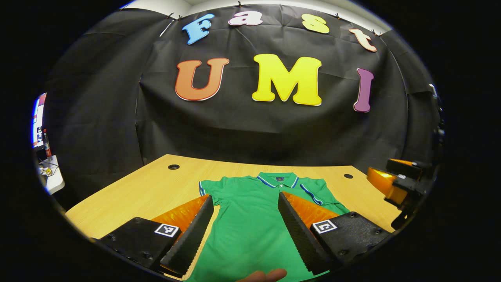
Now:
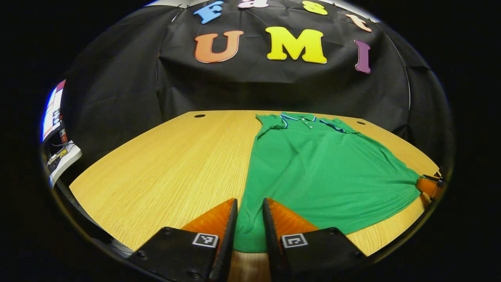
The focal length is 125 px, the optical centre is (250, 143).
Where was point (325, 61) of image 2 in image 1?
[319, 102]
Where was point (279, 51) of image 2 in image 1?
[267, 90]
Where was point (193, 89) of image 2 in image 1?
[172, 129]
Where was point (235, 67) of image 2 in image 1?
[215, 109]
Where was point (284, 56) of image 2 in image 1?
[272, 97]
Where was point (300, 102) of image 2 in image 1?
[286, 154]
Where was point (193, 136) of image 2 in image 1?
[158, 204]
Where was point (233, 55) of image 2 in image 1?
[214, 94]
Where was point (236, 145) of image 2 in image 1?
hidden
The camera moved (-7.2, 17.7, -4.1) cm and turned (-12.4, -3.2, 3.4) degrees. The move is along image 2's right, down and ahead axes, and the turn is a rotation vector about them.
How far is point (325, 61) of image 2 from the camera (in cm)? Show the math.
In image 1: (319, 102)
Lens distortion: too large to triangulate
Estimated depth ≈ 45.3 cm
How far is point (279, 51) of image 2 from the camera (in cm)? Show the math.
In image 1: (267, 90)
Lens distortion: too large to triangulate
Estimated depth ≈ 49.1 cm
